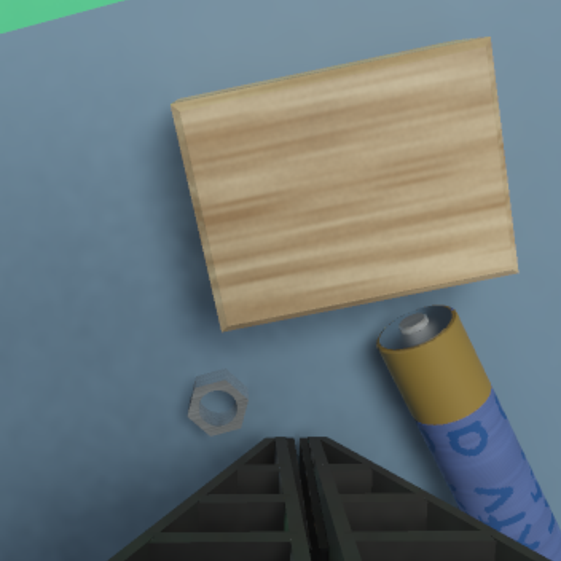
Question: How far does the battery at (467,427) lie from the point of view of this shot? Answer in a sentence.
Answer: In this image, the depth of the battery at (467,427) is roughly 4.7 in.

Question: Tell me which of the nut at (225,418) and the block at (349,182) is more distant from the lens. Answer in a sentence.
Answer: Ranking the nut at (225,418) and the block at (349,182) by depth, the farther comes out as the nut.

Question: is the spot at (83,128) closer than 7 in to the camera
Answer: yes

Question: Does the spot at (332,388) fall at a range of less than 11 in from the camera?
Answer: yes

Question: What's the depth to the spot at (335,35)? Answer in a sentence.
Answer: The estimated depth of the spot at (335,35) from the camera is 4.5 in.

